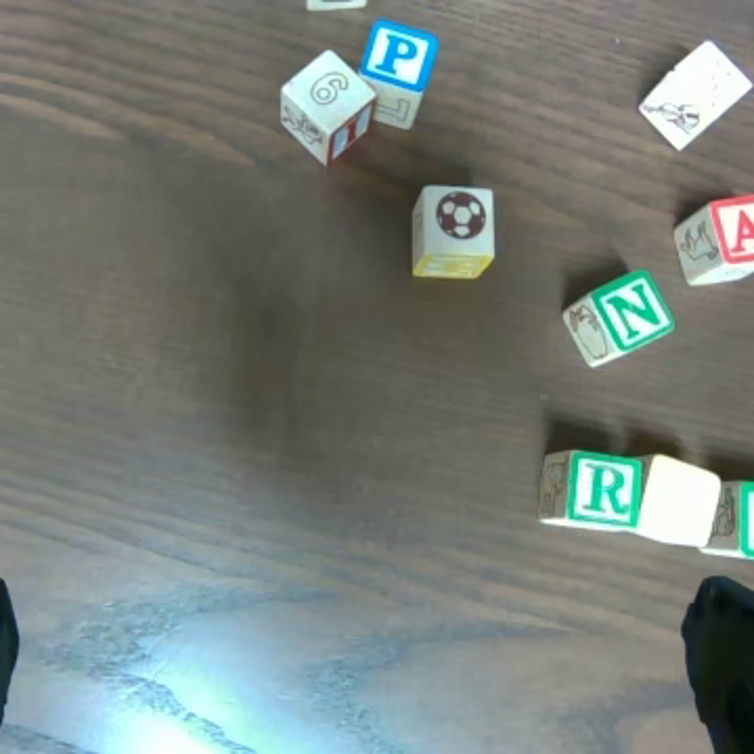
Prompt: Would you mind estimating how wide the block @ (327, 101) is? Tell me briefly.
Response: The block @ (327, 101): about 3.7cm.

